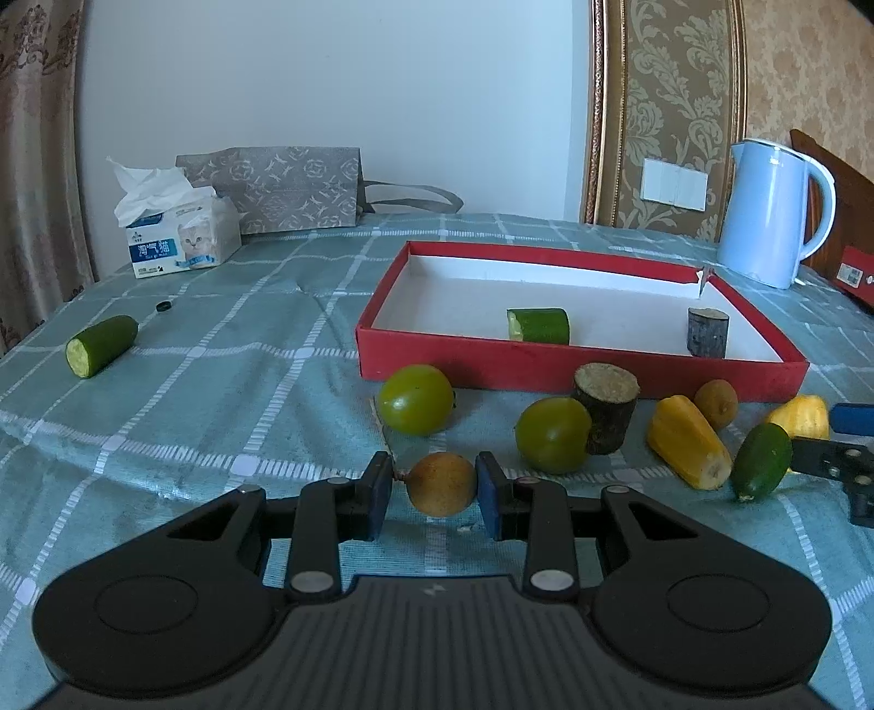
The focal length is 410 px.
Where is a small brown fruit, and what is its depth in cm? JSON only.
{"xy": [441, 484], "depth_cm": 13.6}
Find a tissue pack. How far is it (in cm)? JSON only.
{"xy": [175, 230], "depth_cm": 39.6}
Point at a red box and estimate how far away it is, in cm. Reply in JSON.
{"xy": [547, 367], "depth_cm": 21.9}
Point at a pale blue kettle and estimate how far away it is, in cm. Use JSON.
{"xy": [771, 211], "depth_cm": 44.3}
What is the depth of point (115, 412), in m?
0.199
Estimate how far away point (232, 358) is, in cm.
25.7
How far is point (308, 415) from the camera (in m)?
0.209
